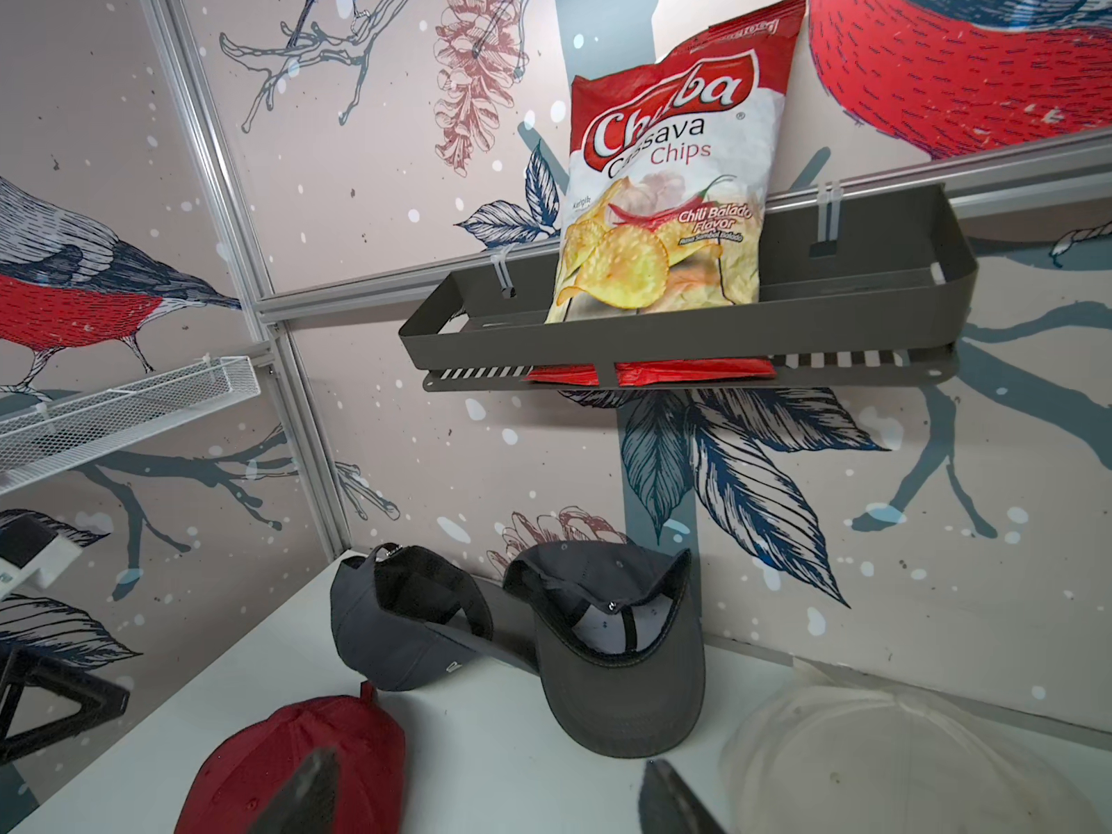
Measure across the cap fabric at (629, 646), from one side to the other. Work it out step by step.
Real span ≈ 16.2 cm
Edge pixels: (536, 653), (702, 642)
Apparent span = √((702 - 536)² + (653 - 642)²) = 166 px
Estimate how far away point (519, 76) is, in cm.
47.6
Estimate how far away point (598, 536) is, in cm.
62.4
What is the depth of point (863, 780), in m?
0.296
